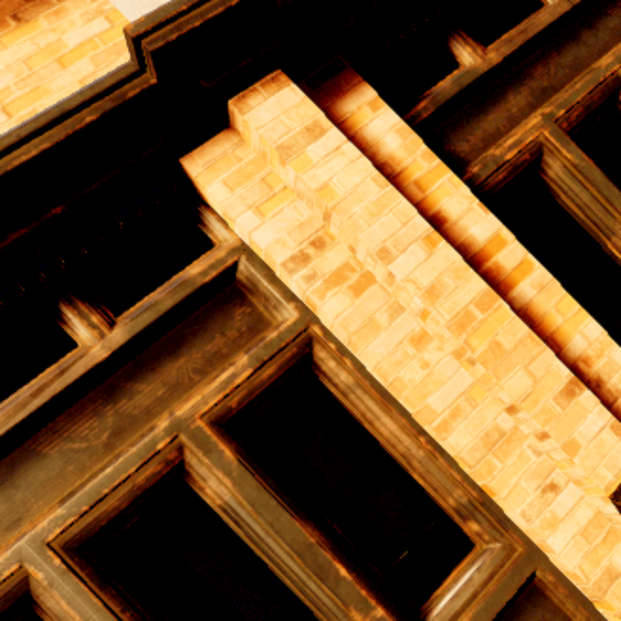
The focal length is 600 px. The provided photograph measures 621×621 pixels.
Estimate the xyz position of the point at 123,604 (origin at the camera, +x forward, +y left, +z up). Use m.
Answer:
(2.35, 0.72, -1.16)

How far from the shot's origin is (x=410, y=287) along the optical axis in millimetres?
2578

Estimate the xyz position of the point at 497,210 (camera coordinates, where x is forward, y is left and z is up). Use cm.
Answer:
(328, -102, 52)

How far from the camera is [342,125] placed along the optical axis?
3.04 meters

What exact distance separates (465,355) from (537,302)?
0.52 meters

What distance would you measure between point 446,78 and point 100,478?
2.63 metres

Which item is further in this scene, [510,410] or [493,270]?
[493,270]

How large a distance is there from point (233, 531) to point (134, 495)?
16.7 inches

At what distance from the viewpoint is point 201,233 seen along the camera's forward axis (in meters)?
2.98

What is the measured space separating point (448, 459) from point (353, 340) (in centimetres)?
68

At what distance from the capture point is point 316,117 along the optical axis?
9.36 ft

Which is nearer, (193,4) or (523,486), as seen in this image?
(523,486)

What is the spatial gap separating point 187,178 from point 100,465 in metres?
1.30

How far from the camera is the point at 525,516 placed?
239 centimetres

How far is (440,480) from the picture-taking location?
2602mm

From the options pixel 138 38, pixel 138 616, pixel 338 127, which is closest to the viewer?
pixel 138 616

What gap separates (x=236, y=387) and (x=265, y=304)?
1.37ft

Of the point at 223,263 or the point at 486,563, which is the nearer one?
the point at 486,563

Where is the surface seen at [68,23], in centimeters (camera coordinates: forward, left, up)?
(311, 101, 120)

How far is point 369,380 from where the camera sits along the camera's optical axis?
107 inches

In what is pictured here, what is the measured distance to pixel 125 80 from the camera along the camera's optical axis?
2778mm

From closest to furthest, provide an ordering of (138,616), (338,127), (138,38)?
(138,616)
(138,38)
(338,127)

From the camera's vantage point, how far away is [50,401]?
2.60 metres
